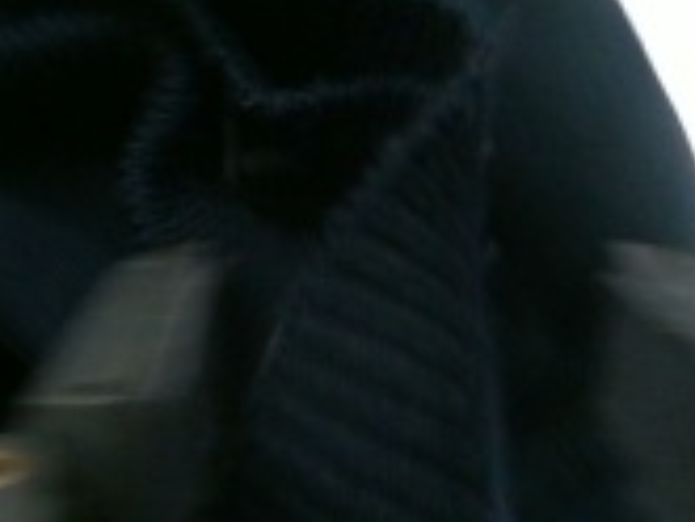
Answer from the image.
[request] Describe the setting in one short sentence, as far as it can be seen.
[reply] Dark fabric fills nearly the whole close-up view, so the wider setting can't be made out.
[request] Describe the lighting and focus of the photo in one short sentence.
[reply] The photo is very dark and blurry, with a small overexposed white area in the top right corner.
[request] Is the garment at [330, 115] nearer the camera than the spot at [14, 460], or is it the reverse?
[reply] The spot at [14, 460]
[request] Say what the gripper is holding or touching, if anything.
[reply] Apparently dark fabric, though it's hard to tell
